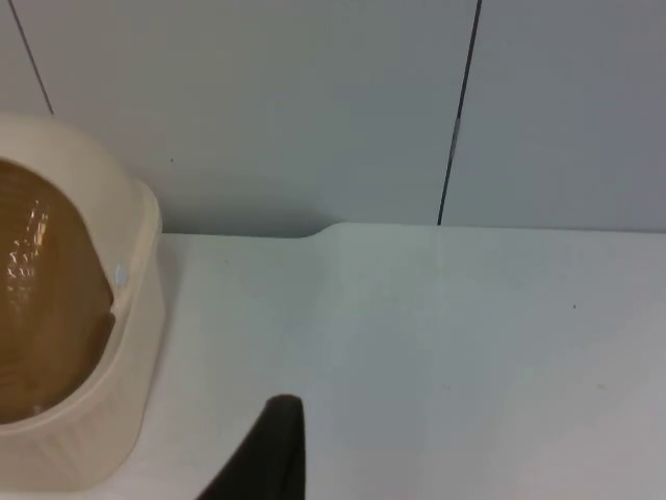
Which of these two is further from the camera: the spot at pixel (x=495, y=406), the spot at pixel (x=332, y=271)?
The spot at pixel (x=332, y=271)
Compare the depth of the spot at pixel (x=97, y=275) and the spot at pixel (x=381, y=209). Which is farther?
The spot at pixel (x=381, y=209)
Along the viewing direction, how far away is the spot at pixel (x=664, y=258)? I need it in mm. A rough figure will do.
702 millimeters
distance camera the point at (x=313, y=104)
I need it in mm. A rough figure will do.
619 millimeters
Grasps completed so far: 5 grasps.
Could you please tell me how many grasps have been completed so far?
5 grasps.
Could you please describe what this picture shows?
A rounded cream object with a glossy brown opening sits at the left on a plain white surface, with grey panels behind it and a dark gripper tip at the bottom edge.
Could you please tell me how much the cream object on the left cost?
Sorry, the photo can't show that.
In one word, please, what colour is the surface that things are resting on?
White
